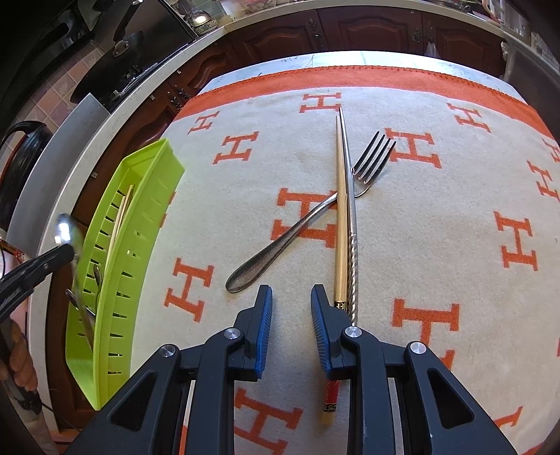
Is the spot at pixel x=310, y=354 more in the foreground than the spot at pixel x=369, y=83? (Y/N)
Y
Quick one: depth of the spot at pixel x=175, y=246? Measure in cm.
Roughly 18.1cm.
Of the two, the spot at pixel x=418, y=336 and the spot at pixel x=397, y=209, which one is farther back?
That would be the spot at pixel x=397, y=209.
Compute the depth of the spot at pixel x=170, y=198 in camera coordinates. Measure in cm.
Close to 21.1cm.
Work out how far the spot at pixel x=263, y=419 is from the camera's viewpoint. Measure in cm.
The depth is 10.4cm.
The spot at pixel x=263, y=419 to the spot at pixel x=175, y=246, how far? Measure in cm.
About 16.3cm.
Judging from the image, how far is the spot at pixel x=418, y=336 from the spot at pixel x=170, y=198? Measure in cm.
Close to 25.8cm.
